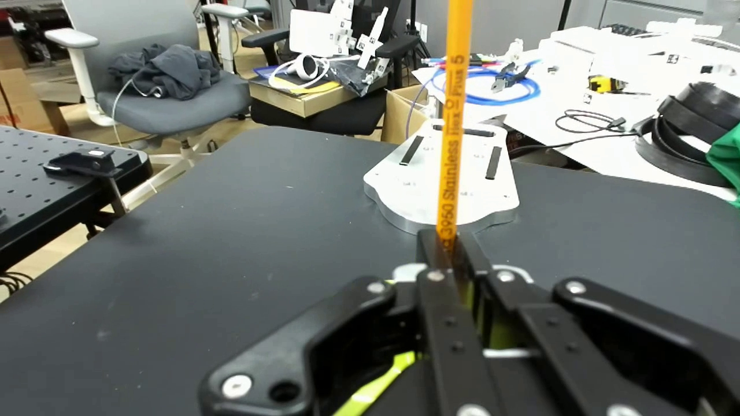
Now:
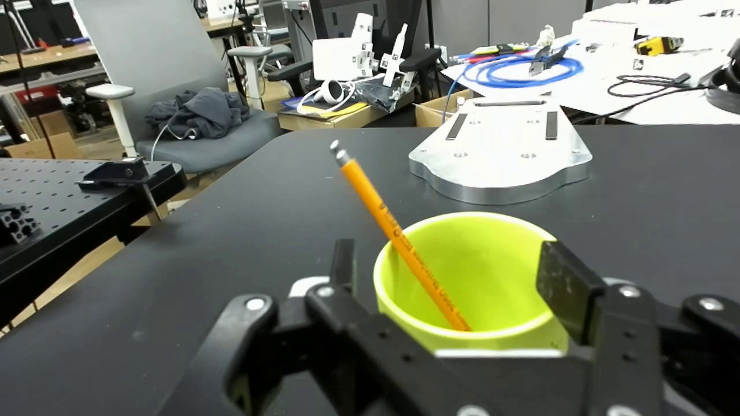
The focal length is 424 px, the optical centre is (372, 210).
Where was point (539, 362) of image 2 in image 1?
on the gripper
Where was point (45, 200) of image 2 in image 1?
[9, 180]
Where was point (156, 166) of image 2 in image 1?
[123, 157]
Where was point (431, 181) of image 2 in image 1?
[380, 206]
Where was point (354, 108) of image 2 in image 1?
[326, 88]
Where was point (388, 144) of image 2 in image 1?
[348, 158]
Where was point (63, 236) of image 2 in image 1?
[29, 225]
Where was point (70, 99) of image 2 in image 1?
[23, 25]
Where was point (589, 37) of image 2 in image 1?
[552, 59]
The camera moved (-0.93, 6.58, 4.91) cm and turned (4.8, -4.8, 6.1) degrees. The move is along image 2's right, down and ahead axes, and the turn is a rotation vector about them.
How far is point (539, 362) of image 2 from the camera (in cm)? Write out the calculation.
Same point in image 1: it moves with the camera, so can't triangulate
Depth ≈ 9.4 cm
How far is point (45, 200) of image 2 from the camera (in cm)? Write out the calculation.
Same point in image 1: (9, 180)
Lens distortion: small
Corrected for the turn = (9, 180) rotated by (-4.8, 4.8, -6.1) degrees = (67, 251)
Shift in y = 251 − 200 = 51 px
Pixels from centre = 251 − 210 = 41 px
Depth = (focal length × move down − pixels from centre × move ahead) ÷ shift = (424 × 6.58 − 41 × 4.91) ÷ 51 = (2789.92 − 201.31) ÷ 51 = 2588.61 ÷ 51 = 50.8 cm
